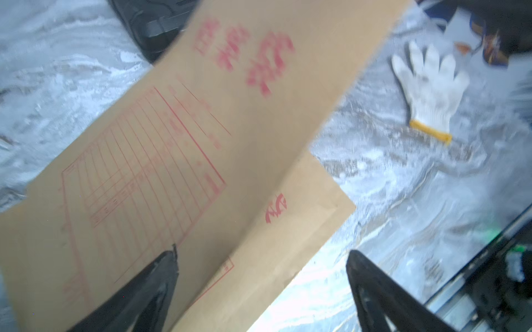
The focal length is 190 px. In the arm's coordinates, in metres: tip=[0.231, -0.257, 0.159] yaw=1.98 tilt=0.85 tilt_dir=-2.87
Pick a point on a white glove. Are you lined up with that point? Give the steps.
White glove: at (433, 90)
Where the gripper would land if lowered vertically: (243, 246)
Error right in the image ≈ 0.348 m
Error up in the image ≈ 0.247 m
Image right, in the arm's axes = (cos(yaw), sin(yaw)) = (cos(1.98), sin(1.98)) = (-0.398, 0.917)
Image up, in the arm's axes = (-sin(yaw), cos(yaw)) = (-0.917, -0.398)
Move = error right · image right + error up · image up = 0.348 · (-0.398, 0.917) + 0.247 · (-0.917, -0.398) = (-0.365, 0.221) m
New position = tip + move = (0.231, -0.257) + (-0.365, 0.221) = (-0.134, -0.036) m
Distance to move = √((-0.365)² + 0.221²) = 0.427 m
Lined up (within 0.02 m)? 0.427 ≥ 0.02, so no
